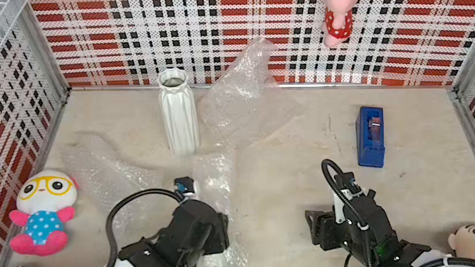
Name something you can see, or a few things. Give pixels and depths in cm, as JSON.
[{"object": "blue box", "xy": [371, 150], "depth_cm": 102.3}, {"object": "owl plush toy", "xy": [46, 198], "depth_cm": 93.1}, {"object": "tall white ribbed vase", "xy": [179, 104], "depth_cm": 94.4}, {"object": "crumpled bubble wrap pile", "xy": [242, 108], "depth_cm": 118.4}]
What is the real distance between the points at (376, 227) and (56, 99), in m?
0.997
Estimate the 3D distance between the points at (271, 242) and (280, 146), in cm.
27.5
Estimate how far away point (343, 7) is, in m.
0.960
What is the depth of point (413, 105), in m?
1.223
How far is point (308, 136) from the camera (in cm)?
112.8
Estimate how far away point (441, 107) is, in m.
1.213
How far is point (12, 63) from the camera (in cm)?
103.3
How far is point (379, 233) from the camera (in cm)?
67.6
